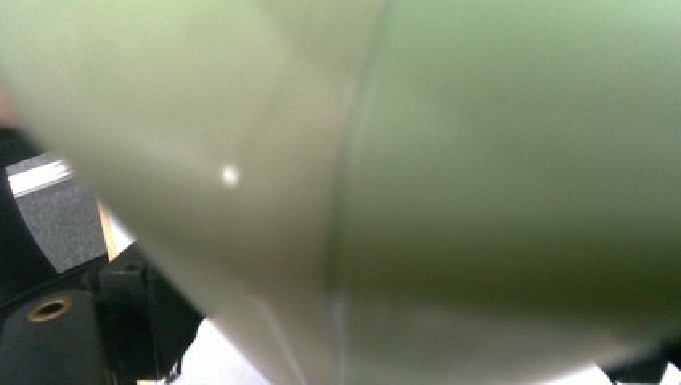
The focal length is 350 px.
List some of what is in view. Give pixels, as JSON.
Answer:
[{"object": "bottle", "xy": [418, 161]}]

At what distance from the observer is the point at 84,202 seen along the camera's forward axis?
1.08m

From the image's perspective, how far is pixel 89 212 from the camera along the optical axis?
1076 mm

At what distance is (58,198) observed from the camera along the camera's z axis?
1.09 metres

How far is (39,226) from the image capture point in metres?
1.07

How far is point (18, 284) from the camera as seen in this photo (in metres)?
0.37
